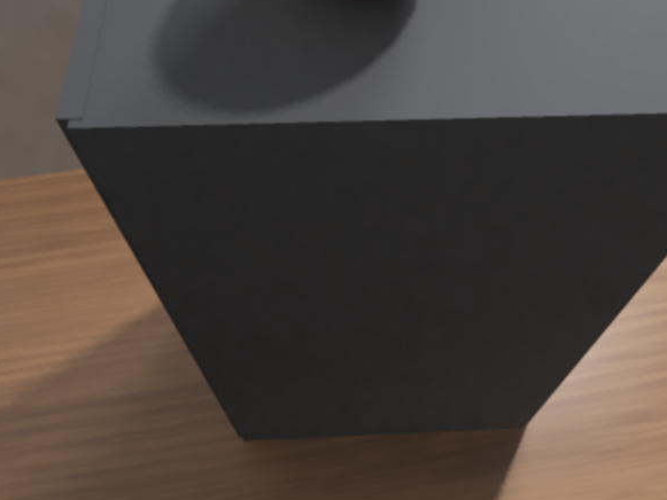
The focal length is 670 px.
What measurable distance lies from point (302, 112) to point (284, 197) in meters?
0.044

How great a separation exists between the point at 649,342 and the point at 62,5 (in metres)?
0.782

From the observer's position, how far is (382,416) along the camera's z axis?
51.1cm

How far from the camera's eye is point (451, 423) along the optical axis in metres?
0.536

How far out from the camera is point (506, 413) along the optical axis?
1.692 ft

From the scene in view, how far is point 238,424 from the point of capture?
1.689ft

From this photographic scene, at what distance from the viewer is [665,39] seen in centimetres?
23.3

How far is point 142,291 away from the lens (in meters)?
0.631

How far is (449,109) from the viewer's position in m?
0.218

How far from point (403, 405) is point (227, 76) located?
0.324m

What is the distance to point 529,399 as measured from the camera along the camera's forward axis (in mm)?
487

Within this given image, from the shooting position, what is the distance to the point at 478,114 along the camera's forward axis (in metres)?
0.217

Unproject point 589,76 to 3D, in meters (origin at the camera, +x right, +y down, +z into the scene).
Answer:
(0.087, -0.059, 0.224)

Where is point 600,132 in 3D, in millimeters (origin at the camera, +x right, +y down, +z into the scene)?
(91, -40, 224)

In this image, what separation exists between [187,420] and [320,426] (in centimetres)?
12.0

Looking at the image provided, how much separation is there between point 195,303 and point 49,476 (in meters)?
0.314

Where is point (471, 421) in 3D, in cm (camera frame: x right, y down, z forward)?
(11.1, 13.8, 53.2)
